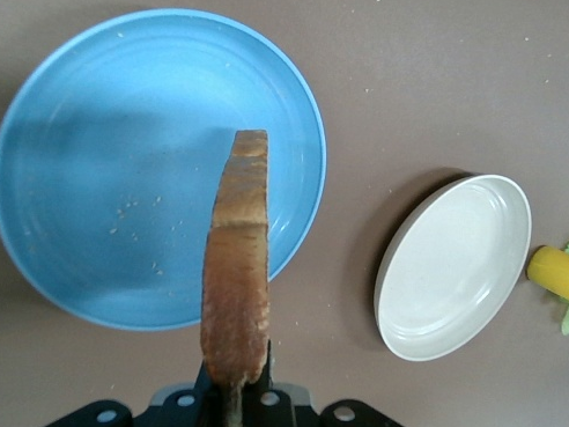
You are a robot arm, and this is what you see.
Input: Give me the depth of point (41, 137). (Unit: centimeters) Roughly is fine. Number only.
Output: 23
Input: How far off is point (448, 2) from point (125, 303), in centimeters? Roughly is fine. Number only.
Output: 33
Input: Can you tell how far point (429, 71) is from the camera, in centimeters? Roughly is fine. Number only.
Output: 37
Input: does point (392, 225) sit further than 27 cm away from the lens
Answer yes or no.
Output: yes
